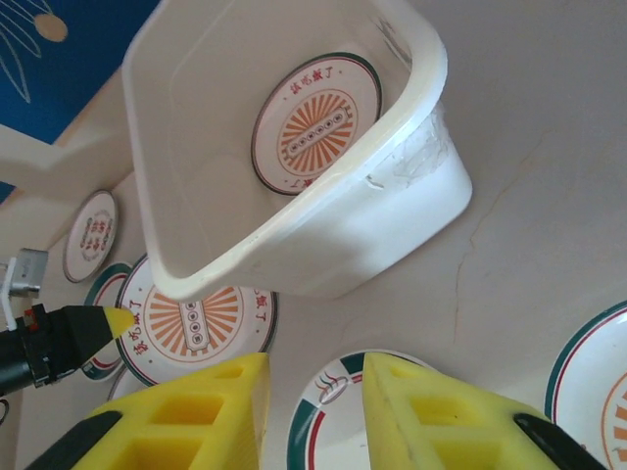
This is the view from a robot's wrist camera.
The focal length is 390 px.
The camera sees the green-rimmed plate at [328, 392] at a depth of 13.6 inches.
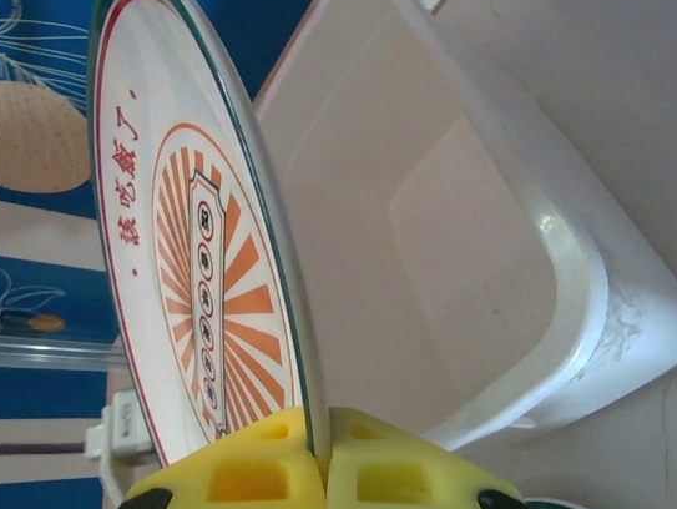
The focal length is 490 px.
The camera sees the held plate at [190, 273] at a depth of 6.0 inches.
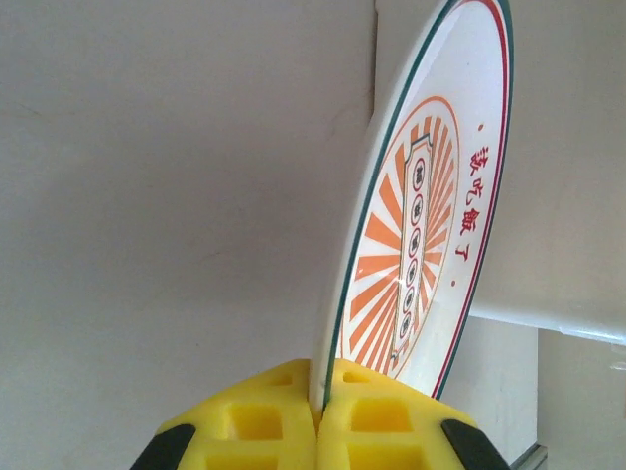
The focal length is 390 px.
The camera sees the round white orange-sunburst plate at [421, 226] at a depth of 5.9 inches.
